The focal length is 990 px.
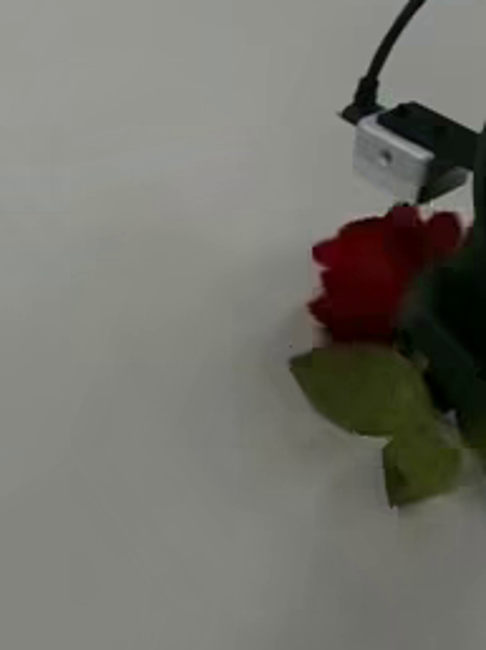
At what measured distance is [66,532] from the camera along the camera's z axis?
40.8 centimetres

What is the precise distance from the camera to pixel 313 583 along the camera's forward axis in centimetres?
41.9

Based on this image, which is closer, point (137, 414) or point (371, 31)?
point (137, 414)

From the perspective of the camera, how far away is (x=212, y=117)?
56.8 cm

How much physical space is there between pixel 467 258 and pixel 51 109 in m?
0.253

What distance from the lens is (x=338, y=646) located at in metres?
0.405

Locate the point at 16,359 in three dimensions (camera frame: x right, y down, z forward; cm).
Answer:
(-9.9, 1.6, 45.1)

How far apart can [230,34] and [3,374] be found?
273mm

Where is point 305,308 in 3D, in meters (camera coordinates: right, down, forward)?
(0.032, -0.007, 0.506)

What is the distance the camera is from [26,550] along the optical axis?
400 mm

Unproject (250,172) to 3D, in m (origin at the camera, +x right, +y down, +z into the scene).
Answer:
(0.005, -0.081, 0.551)

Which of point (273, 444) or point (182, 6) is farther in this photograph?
point (182, 6)

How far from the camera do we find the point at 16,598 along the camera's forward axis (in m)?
0.387

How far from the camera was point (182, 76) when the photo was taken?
58.1 cm

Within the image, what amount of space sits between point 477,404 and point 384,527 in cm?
7.5

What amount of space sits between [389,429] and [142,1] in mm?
311

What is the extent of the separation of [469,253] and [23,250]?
0.213m

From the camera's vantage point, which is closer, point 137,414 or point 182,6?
point 137,414

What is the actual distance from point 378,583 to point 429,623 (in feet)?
0.094

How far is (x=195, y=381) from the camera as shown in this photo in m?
0.465

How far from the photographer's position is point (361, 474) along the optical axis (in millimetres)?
456
